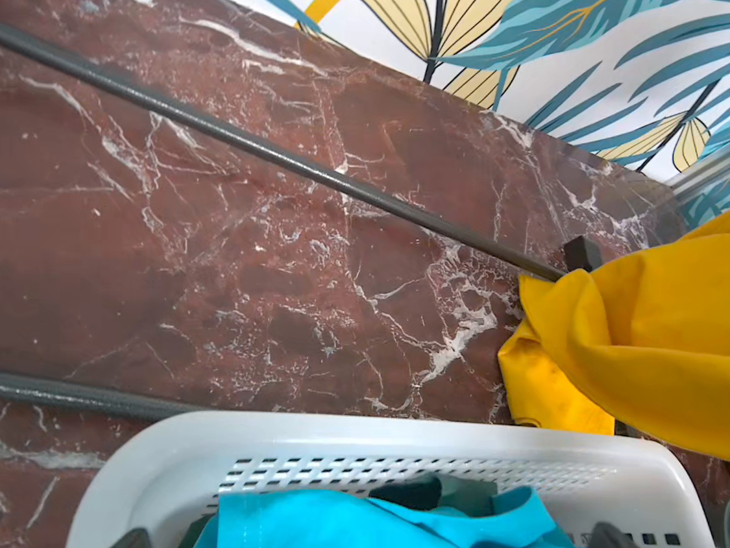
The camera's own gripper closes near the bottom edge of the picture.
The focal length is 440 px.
Q1. To get my fingers lined up with the basket @ x=355, y=440, which way and how far do I move sideways? (Unit: cm) Tell me briefly.
A1. Something like 0.6 centimeters to the left.

Q2. From the tips of the fingers, how far forward along the approach axis is the basket @ x=355, y=440? (Unit: cm) Tell me briefly.
A2. 7.7 centimeters from the fingertips.

